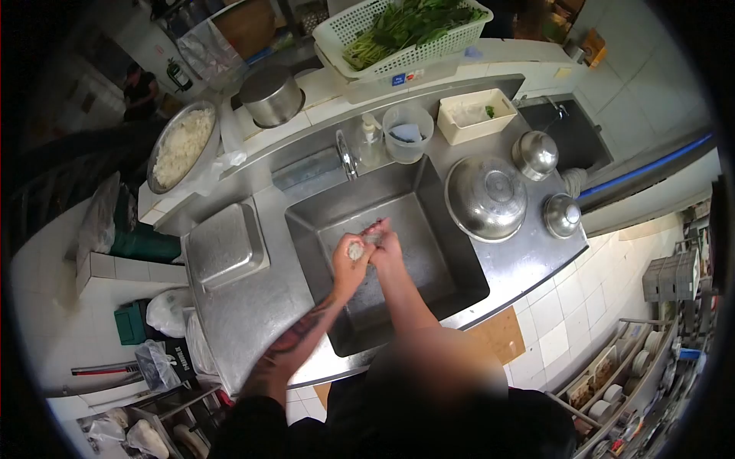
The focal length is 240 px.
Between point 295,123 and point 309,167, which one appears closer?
point 295,123

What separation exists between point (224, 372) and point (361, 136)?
0.888m

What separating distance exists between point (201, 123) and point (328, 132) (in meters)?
0.369

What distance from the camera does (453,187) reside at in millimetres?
648

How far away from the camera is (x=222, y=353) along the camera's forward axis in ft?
2.082

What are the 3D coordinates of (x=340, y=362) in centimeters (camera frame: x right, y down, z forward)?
(-8.4, 37.5, 62.1)

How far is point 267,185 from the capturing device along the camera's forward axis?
74.4cm

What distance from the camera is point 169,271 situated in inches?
44.40

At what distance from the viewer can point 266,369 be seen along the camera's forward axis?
0.349 m

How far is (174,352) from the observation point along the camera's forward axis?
0.938 m

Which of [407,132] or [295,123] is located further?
[407,132]

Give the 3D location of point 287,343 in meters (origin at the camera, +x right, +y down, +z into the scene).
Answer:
(-0.163, 0.216, 0.419)

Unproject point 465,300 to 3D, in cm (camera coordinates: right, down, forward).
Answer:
(39.9, 27.0, 89.7)

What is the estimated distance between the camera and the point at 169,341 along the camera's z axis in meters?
0.955

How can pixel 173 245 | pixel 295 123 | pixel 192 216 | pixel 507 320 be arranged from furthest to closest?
1. pixel 507 320
2. pixel 173 245
3. pixel 192 216
4. pixel 295 123

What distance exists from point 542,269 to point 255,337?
0.946 m

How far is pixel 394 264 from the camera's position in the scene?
50.6cm

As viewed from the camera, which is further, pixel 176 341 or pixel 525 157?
pixel 176 341

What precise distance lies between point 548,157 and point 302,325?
0.842m

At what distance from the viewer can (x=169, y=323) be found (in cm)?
95.7

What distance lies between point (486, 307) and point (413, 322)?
0.305 meters

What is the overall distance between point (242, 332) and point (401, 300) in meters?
0.550

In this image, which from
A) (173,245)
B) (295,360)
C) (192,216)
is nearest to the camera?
(295,360)
